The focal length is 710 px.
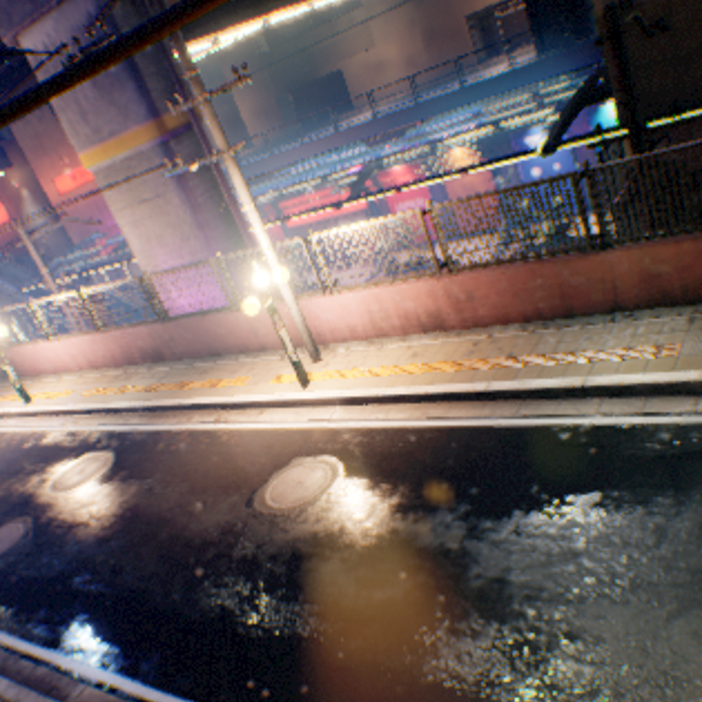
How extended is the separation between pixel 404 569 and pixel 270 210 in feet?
124

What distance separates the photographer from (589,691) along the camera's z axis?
5723 millimetres

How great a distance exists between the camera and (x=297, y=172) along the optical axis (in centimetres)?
3292

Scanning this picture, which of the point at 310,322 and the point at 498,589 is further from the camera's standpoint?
the point at 310,322

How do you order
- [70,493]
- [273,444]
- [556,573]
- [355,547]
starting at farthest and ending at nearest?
[70,493]
[273,444]
[355,547]
[556,573]

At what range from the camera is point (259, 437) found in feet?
40.0

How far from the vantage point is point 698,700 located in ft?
17.6

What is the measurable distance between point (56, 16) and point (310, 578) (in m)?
13.7

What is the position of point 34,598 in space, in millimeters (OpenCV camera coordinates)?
(-4698, 3679, 10098)

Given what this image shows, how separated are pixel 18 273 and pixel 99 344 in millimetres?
35386

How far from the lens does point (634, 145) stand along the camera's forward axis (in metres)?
11.7

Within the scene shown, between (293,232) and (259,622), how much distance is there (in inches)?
1479

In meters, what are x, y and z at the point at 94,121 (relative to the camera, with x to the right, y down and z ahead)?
(-5.99, -5.29, 16.66)

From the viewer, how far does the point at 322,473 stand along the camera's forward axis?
10.3m

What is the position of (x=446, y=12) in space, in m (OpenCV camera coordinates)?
(6.77, -24.28, 53.77)

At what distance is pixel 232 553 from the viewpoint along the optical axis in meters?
9.30

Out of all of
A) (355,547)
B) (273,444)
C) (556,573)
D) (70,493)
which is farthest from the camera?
(70,493)

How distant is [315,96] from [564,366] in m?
59.5

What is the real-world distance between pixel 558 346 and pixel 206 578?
6.03 meters

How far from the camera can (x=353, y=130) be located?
38380 millimetres

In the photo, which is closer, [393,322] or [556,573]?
[556,573]

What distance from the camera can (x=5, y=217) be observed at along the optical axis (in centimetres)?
5054

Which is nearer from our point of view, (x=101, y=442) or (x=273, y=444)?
(x=273, y=444)
